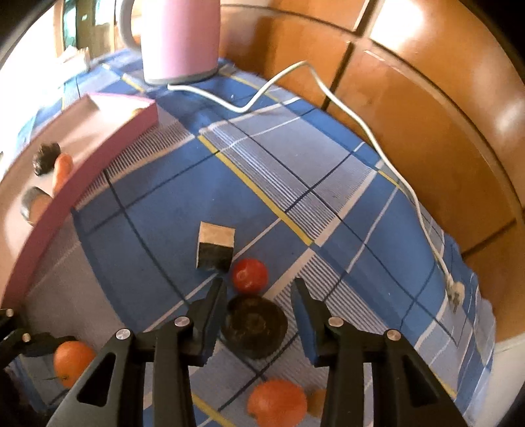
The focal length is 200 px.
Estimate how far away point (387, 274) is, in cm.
17.5
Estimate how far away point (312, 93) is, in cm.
29.5
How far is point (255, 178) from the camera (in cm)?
19.3
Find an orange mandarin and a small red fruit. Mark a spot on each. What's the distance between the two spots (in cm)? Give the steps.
Orange mandarin: at (277, 402), depth ≈ 8.4 cm
Small red fruit: at (250, 275), depth ≈ 13.0 cm
Offset in the image plane ≈ 7.1 cm
Depth offset = 13.0 − 8.4 = 4.6 cm
Straight-line distance = √(offset in the image plane² + depth offset²) = √(7.1² + 4.6²) = 8.5 cm
